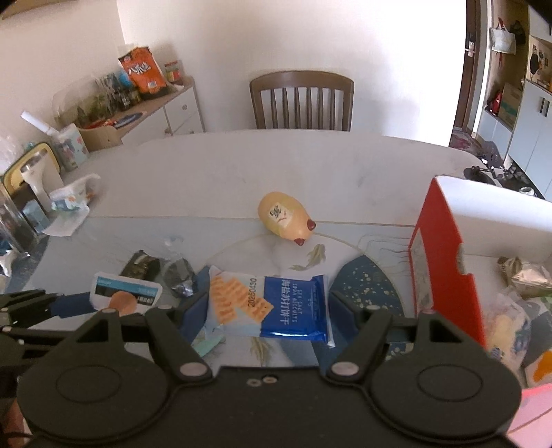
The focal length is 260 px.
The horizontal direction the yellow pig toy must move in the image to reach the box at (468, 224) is right.
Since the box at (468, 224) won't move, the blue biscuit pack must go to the right in the image to meet it.
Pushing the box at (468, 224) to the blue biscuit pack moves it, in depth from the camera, closer
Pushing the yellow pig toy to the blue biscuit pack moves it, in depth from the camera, closer
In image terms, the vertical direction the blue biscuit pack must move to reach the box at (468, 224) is up.
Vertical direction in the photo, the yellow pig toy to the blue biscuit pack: down.
